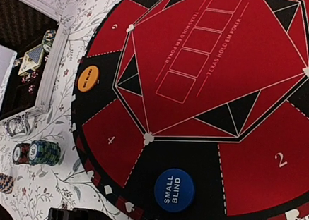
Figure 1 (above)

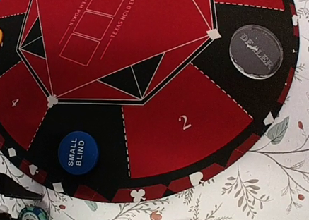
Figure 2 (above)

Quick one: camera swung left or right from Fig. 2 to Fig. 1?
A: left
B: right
A
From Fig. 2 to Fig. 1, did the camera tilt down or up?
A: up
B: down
A
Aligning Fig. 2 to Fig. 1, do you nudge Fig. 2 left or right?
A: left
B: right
B
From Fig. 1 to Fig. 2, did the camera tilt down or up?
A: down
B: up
A
